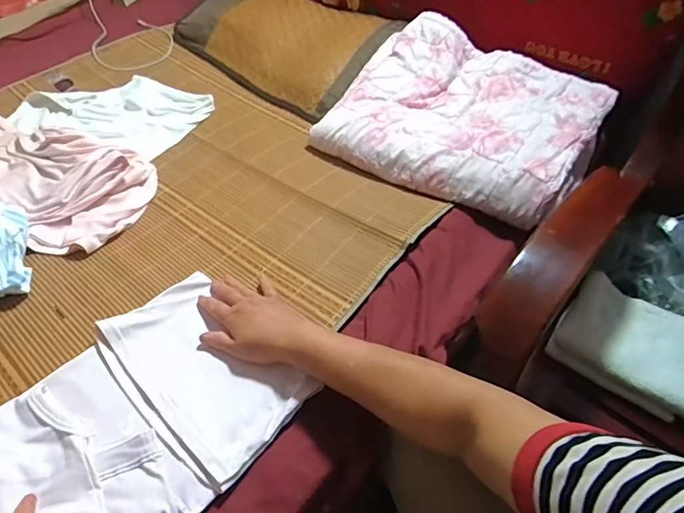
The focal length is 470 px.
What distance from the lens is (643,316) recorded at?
2.491 feet

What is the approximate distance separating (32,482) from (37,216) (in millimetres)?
437

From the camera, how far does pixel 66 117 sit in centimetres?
92.2

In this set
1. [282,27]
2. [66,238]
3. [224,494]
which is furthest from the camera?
[282,27]

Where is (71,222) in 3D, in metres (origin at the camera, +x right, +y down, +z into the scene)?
(-0.445, -0.056, 0.735)

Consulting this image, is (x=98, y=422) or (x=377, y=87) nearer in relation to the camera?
(x=98, y=422)

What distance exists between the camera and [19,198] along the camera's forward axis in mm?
747

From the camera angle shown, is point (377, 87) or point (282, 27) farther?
point (282, 27)

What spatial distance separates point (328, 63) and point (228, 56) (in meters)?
0.275

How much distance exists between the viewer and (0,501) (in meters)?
0.433

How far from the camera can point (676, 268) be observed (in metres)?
0.833

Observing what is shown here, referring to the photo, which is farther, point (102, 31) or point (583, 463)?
point (102, 31)

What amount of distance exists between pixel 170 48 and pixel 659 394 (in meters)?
1.243

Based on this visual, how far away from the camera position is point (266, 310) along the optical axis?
58.1cm

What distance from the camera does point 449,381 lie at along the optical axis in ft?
1.528

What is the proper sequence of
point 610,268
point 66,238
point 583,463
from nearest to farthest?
point 583,463, point 66,238, point 610,268

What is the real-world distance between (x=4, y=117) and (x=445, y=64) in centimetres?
92.4

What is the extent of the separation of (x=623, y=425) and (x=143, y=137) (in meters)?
0.945

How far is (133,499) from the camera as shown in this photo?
17.72 inches

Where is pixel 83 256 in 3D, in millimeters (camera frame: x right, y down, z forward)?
(-401, 1, 695)

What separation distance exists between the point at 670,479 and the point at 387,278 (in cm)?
41.8

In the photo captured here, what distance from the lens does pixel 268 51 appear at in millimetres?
1067

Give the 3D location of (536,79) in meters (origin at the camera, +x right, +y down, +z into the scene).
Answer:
(0.348, -0.320, 0.877)
